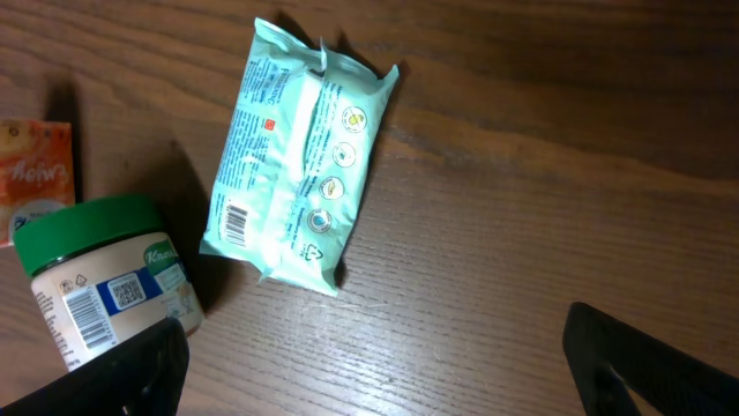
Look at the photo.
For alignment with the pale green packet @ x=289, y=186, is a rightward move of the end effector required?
no

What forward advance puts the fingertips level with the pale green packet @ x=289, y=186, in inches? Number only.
4.3

